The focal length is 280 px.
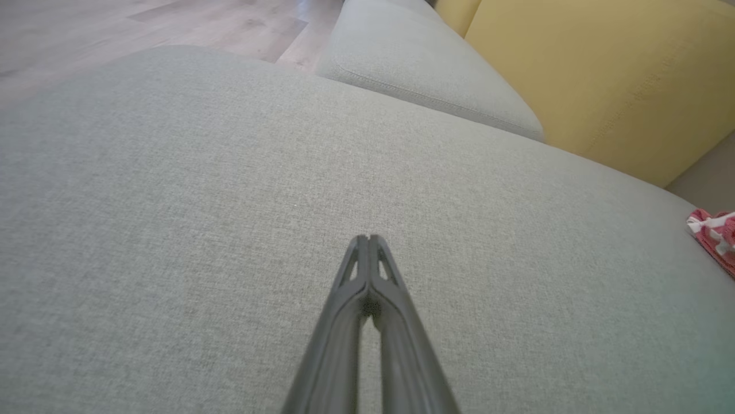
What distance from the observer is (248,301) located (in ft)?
0.495

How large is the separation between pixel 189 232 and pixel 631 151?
2.712 ft

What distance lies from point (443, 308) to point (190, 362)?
0.141 metres

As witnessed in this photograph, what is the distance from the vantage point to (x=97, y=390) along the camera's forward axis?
0.371 ft

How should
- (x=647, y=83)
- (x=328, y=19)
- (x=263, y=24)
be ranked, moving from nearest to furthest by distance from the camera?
(x=647, y=83)
(x=263, y=24)
(x=328, y=19)

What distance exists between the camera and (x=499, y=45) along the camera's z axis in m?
1.035

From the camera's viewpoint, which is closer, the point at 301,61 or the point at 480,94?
the point at 480,94

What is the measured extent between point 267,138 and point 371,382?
0.670ft

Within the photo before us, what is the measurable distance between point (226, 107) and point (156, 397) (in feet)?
0.780

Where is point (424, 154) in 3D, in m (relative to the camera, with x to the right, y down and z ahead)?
(0.059, -0.066, 0.289)

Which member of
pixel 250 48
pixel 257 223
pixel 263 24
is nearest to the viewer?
pixel 257 223

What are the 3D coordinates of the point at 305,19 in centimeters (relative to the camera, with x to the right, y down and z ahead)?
(-46.6, -150.2, 206.6)

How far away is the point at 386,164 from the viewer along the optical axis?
26.0cm

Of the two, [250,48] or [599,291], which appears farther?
[250,48]

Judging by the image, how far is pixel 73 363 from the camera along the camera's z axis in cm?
11.5

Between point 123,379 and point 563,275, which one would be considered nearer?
point 123,379

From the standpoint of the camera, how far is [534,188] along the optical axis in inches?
11.93

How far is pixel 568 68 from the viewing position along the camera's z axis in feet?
2.251

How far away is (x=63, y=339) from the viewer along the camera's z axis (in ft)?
0.389

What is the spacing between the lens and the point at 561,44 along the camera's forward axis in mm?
730

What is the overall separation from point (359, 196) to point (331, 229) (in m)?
0.042

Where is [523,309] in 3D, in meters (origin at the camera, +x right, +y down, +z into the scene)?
(0.110, 0.063, 0.194)

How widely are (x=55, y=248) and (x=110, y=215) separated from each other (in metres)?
0.030
